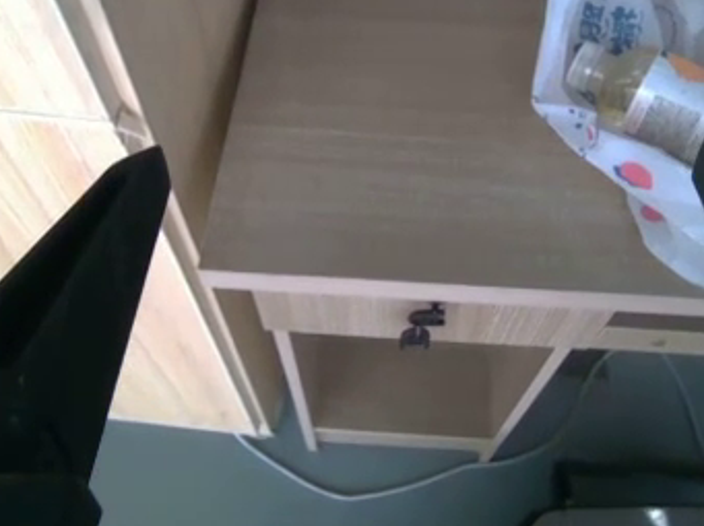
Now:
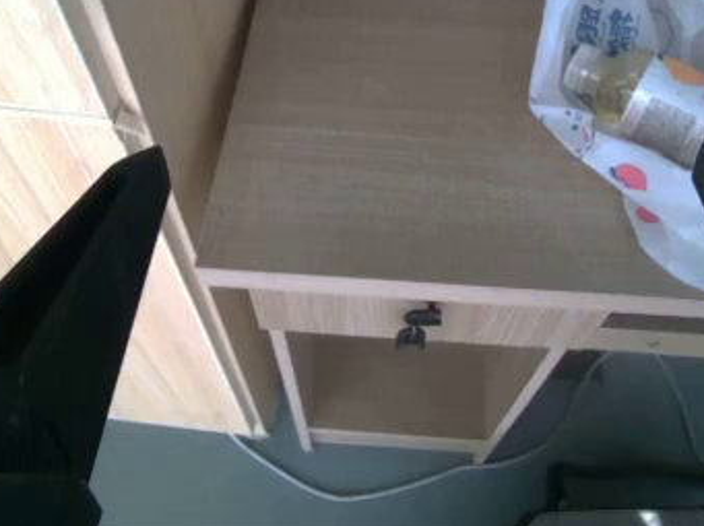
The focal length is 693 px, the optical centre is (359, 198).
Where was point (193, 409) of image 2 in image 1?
[197, 409]
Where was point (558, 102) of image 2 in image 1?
[561, 100]
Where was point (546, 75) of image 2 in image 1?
[549, 73]
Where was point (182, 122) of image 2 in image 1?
[184, 124]
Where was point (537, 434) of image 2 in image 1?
[542, 432]
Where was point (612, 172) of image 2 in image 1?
[616, 170]
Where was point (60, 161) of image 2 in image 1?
[62, 164]
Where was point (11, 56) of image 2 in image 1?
[11, 60]
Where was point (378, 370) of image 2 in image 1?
[383, 369]
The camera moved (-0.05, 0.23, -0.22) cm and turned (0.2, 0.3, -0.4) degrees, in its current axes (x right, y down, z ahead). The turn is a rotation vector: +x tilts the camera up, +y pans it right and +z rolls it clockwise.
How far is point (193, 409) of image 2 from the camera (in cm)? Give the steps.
Same point in image 1: (197, 409)
Lens distortion: small
Without the rotation = (197, 409) rotated by (-0.2, -0.3, 0.4) degrees = (192, 411)
Disparity in y = 411 − 409 = 2 px, too small to triangulate
Estimated depth ≈ 95.6 cm
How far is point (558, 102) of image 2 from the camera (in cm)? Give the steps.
Same point in image 1: (561, 100)
Lens distortion: small
Without the rotation = (561, 100) rotated by (-0.2, -0.3, 0.4) degrees = (558, 104)
Disparity in y = 104 − 102 = 2 px, too small to triangulate
Estimated depth ≈ 52.5 cm
